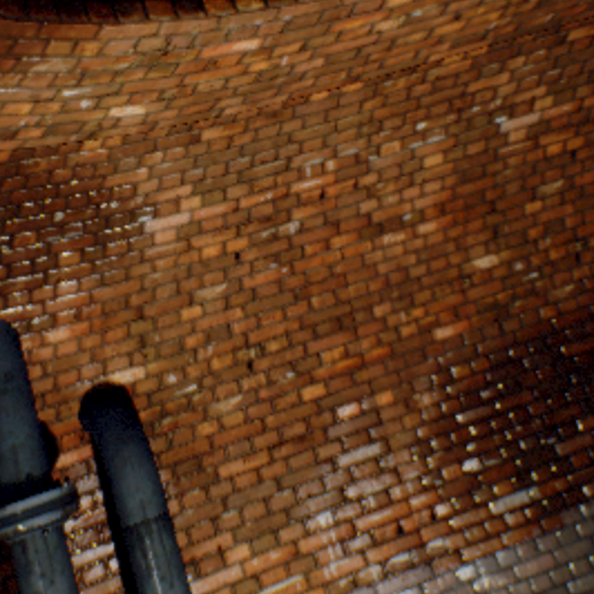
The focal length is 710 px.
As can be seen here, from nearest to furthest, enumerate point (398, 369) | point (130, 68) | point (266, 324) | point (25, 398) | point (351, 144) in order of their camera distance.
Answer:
point (130, 68) < point (25, 398) < point (351, 144) < point (266, 324) < point (398, 369)

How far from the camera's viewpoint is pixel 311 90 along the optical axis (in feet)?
10.4

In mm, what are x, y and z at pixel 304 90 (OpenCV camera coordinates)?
(27, -934, 3129)

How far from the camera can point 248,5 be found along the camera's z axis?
7.55 feet

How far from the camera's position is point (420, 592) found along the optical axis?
4.77 metres

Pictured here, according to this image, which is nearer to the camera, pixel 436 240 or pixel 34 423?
pixel 34 423

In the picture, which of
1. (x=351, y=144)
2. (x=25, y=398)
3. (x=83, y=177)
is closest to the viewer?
(x=83, y=177)

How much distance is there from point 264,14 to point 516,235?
289 cm

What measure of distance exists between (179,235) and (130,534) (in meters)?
1.52

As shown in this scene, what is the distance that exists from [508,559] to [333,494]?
1.13m

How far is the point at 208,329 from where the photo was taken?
427 centimetres

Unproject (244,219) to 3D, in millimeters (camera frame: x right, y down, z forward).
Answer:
(-307, -443, 3956)

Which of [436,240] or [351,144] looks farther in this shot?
[436,240]

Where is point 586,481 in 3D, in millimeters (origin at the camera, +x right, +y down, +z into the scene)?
(1774, 1102, 5042)

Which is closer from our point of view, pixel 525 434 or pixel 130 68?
pixel 130 68

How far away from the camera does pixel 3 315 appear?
11.7 feet

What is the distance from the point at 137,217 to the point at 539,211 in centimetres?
261

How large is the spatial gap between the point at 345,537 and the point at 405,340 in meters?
1.24

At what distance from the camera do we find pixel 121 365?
4098 millimetres

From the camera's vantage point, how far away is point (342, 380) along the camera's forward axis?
4.70m

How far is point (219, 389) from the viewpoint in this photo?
4.44 m

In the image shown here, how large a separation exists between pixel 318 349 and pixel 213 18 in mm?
2671

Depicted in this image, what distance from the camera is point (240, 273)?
418cm
